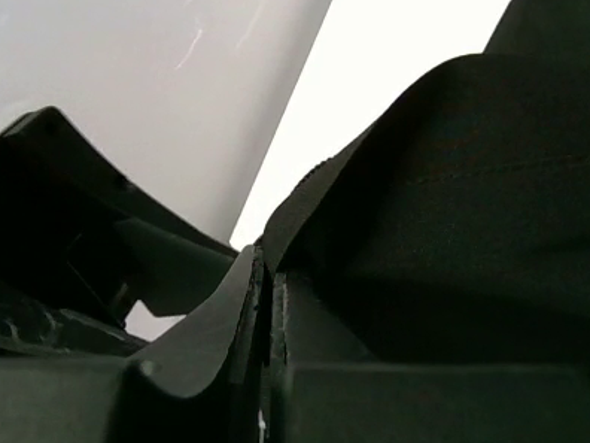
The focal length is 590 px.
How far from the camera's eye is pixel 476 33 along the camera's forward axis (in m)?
0.478

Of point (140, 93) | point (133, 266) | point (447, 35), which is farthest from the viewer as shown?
point (140, 93)

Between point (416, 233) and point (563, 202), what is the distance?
3.8 centimetres

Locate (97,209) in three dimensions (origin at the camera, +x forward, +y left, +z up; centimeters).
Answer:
(22.2, 7.5, 0.5)

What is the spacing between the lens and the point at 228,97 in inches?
30.12

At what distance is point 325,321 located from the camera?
0.097m

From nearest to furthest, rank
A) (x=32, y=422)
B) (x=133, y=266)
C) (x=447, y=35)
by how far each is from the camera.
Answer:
(x=32, y=422) → (x=133, y=266) → (x=447, y=35)

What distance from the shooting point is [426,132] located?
15.3cm

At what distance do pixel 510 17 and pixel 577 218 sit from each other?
0.261 metres

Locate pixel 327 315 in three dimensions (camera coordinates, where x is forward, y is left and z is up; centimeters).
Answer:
(10.0, -0.5, -1.6)

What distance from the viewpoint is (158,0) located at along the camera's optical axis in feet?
2.244

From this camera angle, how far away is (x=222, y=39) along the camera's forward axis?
73.1 centimetres

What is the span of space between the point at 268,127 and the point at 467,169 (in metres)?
0.665

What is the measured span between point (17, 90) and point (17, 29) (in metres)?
0.069

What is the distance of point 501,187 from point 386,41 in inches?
18.70

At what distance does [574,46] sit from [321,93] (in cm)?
39.7

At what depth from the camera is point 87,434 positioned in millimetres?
33

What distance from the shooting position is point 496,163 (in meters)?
0.151

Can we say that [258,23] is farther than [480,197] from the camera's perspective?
Yes

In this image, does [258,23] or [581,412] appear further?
[258,23]

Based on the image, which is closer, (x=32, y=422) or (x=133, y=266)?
(x=32, y=422)

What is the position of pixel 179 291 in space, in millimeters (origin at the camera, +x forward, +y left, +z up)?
(239, 47, -28)

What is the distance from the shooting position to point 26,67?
26.14 inches
